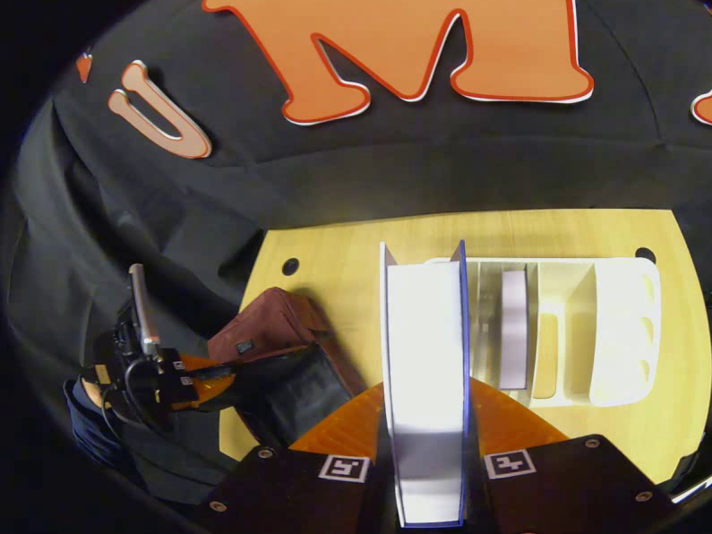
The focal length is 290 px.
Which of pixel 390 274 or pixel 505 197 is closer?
pixel 390 274

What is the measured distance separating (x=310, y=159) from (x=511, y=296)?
37.3 cm

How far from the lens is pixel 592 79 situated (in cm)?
14.7

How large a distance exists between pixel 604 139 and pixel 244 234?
886mm

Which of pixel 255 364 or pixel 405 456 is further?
pixel 255 364

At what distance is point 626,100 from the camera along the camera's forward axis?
0.148 meters

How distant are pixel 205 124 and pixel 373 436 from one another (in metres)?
0.487

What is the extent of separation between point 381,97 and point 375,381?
0.523 meters

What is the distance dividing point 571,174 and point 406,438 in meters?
0.465

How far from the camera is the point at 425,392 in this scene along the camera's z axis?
103 millimetres

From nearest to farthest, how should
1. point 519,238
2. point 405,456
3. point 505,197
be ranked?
point 405,456 → point 505,197 → point 519,238

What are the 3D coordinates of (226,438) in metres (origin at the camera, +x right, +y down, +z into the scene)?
(-0.387, 0.515, 0.592)

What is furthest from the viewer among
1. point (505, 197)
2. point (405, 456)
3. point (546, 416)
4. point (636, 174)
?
point (505, 197)

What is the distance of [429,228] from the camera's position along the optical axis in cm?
63.7

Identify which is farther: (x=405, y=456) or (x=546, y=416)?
(x=546, y=416)

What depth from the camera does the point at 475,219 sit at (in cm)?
59.8

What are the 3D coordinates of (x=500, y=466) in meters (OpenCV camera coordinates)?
(0.036, 0.066, 0.056)

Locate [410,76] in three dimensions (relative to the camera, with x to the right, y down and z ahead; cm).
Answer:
(4.3, -21.8, 22.9)

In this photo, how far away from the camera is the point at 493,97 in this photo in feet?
0.747

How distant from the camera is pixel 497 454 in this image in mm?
63

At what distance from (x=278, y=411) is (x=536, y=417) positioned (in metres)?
0.568

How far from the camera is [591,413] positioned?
0.307m

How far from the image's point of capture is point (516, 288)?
11.02 inches
